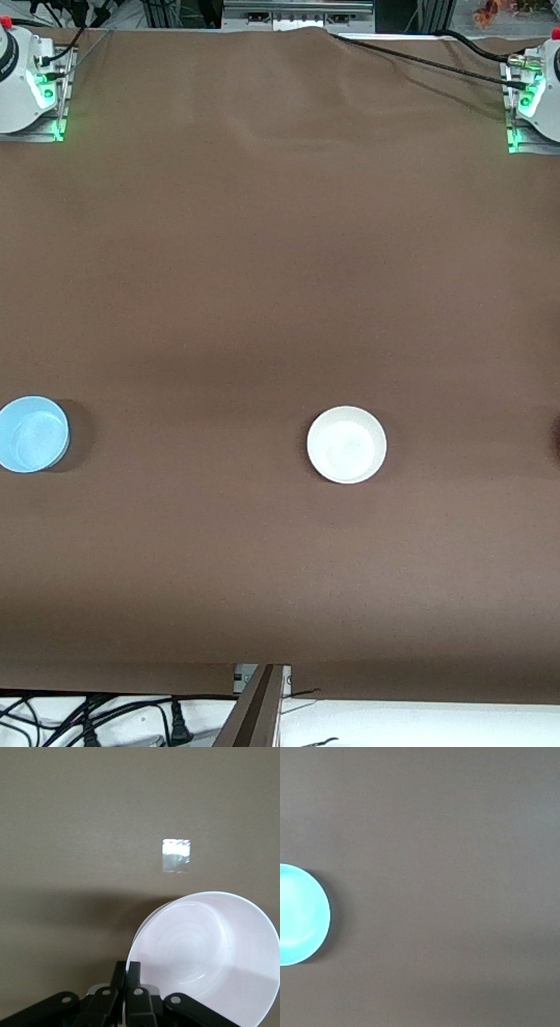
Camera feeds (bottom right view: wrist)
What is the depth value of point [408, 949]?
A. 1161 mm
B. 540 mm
B.
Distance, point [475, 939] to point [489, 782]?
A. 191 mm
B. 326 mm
A.
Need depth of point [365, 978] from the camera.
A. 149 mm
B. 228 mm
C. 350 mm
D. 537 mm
D.
